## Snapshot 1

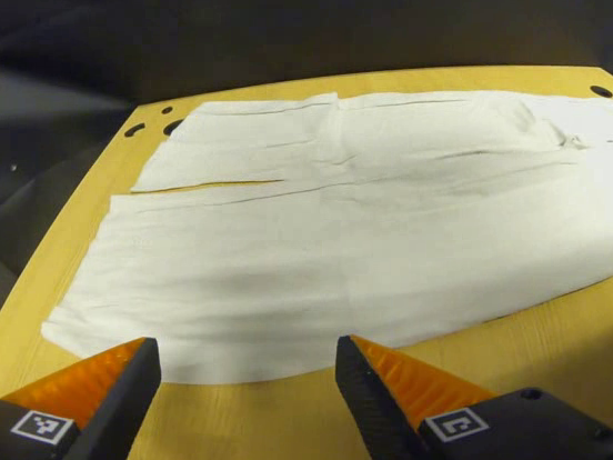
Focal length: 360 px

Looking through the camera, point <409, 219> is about 32.7 centimeters away.
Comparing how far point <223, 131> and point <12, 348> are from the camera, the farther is point <223, 131>.
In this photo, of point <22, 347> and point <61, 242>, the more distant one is point <61, 242>.
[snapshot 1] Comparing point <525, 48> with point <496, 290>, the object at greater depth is point <525, 48>.
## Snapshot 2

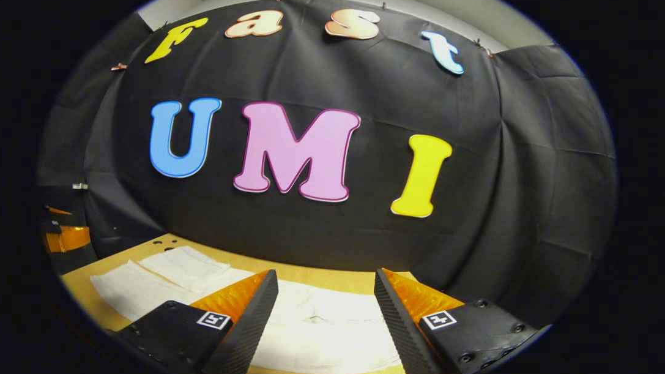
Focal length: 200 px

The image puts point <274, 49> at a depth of 44.8 centimeters.
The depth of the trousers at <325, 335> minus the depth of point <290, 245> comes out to -29.6 centimeters.
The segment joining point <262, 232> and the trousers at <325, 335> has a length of 40.8 centimeters.
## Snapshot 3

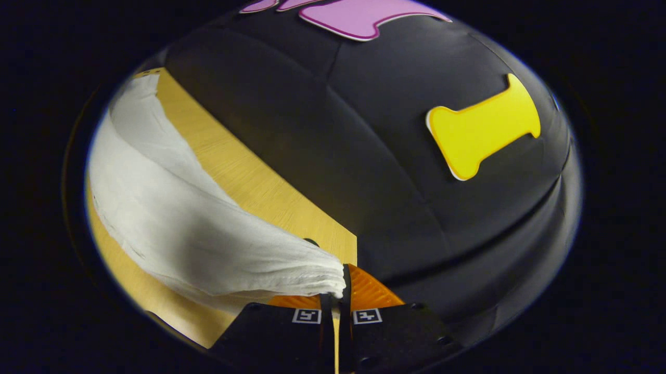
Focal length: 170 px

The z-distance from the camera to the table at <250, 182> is 29.6 centimeters.
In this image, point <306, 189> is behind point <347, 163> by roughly 9.1 centimeters.
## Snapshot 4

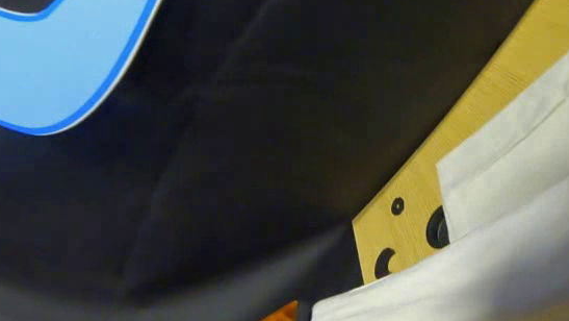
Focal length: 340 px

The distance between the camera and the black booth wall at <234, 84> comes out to 25.3 centimeters.
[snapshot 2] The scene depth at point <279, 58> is 45.8 centimeters.
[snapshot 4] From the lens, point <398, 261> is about 35.5 centimeters away.
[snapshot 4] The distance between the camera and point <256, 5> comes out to 21.1 centimeters.
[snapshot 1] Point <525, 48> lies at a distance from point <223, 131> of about 57.7 centimeters.
